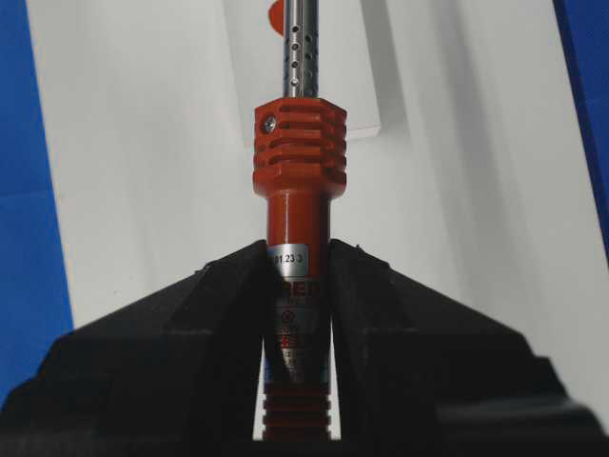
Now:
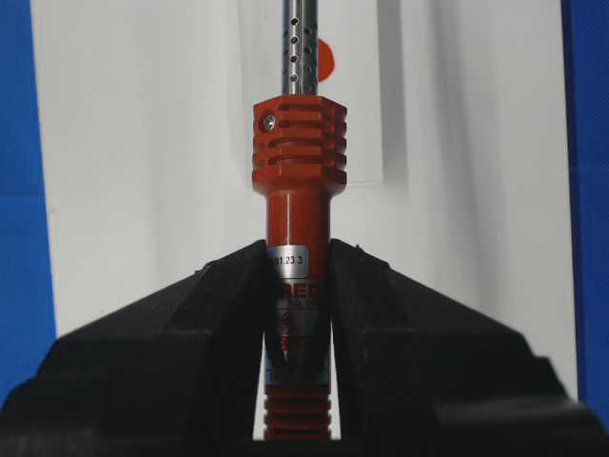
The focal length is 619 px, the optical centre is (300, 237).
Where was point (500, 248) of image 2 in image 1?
[513, 187]
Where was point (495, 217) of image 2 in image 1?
[502, 156]
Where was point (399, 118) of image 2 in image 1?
[391, 70]
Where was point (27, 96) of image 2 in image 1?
[29, 95]
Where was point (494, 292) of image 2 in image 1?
[512, 233]
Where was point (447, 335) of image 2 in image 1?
on the gripper
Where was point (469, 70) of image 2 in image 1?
[455, 16]
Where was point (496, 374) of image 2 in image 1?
on the gripper
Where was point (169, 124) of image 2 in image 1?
[166, 103]
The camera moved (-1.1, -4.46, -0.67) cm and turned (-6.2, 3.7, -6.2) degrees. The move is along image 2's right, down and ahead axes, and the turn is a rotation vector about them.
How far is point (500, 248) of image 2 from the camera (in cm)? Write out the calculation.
Match in image 1: (513, 187)
Lens distortion: small
Corrected for the turn = (513, 187) rotated by (6.2, -3.7, 6.2) degrees = (479, 142)
Disparity in y = 142 - 248 = -106 px
Pixels from centre = 142 - 237 = -95 px
Depth = (focal length * move down - pixels from centre * move ahead) / disparity = (619 * (-4.46) - (-95) * (-0.67)) / (-106) = (-2760.74 - 63.65) / (-106) = -2824.39 / (-106) = 26.6 cm
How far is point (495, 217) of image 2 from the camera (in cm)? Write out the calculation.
Match in image 1: (502, 156)
Lens distortion: small
Corrected for the turn = (502, 156) rotated by (6.2, -3.7, 6.2) degrees = (473, 109)
Disparity in y = 109 - 217 = -108 px
Pixels from centre = 109 - 237 = -128 px
Depth = (focal length * move down - pixels from centre * move ahead) / disparity = (619 * (-4.46) - (-128) * (-0.67)) / (-108) = (-2760.74 - 85.76) / (-108) = -2846.5 / (-108) = 26.4 cm
